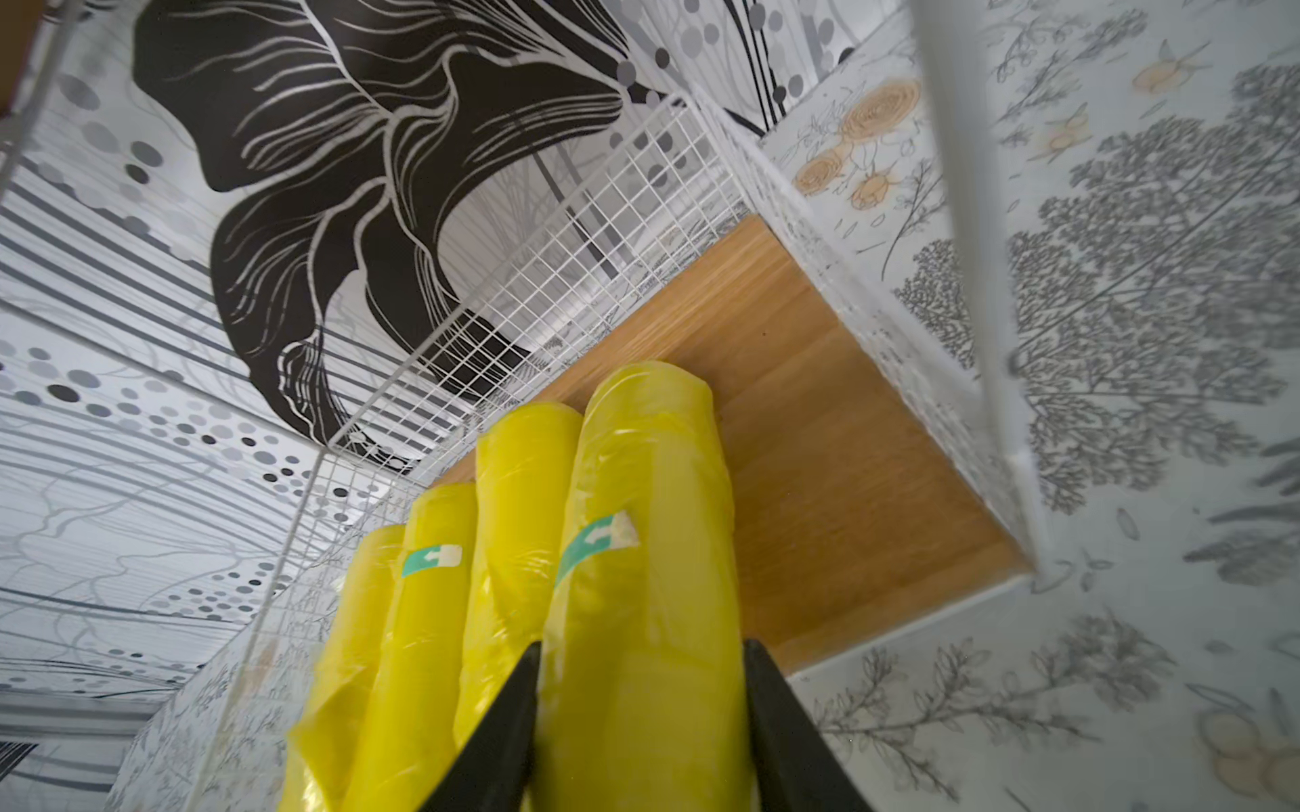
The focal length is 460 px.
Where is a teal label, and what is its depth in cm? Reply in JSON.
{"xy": [598, 542], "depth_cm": 9.9}
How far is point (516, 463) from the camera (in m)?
0.194
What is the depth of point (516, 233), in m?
0.332
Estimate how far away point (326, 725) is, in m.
0.183
